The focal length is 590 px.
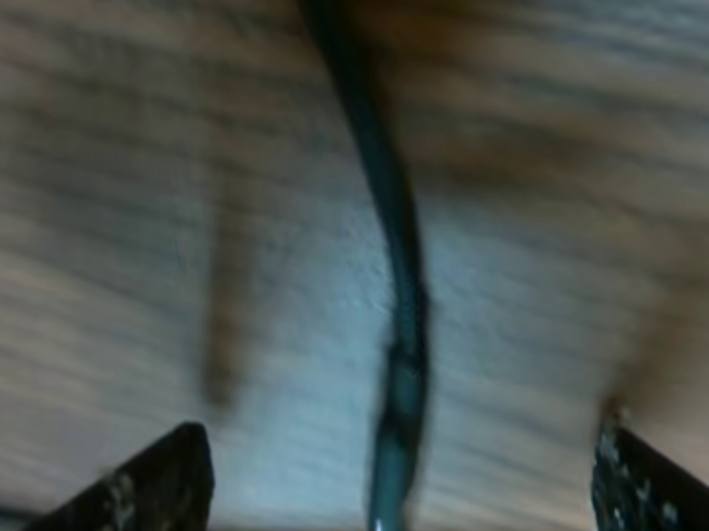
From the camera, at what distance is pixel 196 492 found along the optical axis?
0.096 m

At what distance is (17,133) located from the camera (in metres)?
0.078

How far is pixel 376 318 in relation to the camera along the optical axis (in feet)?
0.288

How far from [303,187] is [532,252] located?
1.24 inches

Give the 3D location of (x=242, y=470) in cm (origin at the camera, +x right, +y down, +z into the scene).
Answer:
(-2.1, 3.9, 11.5)

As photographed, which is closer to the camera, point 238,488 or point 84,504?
point 84,504

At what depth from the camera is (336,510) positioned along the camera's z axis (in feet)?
0.389

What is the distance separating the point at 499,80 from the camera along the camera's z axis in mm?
65

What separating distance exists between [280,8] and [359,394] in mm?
60

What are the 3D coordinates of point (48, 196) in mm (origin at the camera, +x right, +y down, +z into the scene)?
(-41, -9, 83)

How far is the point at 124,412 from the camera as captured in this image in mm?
109

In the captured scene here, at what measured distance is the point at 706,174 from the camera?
0.068 meters

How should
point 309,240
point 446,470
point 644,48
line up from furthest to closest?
point 446,470 > point 309,240 > point 644,48

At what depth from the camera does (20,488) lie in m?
0.128

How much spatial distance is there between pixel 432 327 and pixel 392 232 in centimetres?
1.8

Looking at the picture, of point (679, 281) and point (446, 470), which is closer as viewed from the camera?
point (679, 281)

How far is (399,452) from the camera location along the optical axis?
0.340 ft

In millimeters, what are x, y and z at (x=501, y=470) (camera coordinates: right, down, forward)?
(27, 37, 105)

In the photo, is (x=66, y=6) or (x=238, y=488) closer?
(x=66, y=6)

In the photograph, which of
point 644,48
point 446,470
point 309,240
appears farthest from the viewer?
point 446,470

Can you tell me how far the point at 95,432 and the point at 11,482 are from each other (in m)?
0.030

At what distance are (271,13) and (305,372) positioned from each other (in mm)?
55
